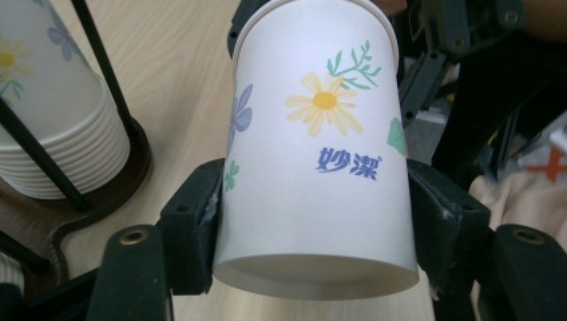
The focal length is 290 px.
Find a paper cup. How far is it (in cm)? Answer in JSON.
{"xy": [314, 153], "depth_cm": 6.1}
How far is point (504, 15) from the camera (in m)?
0.12
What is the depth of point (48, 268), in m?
0.16
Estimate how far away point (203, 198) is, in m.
0.07
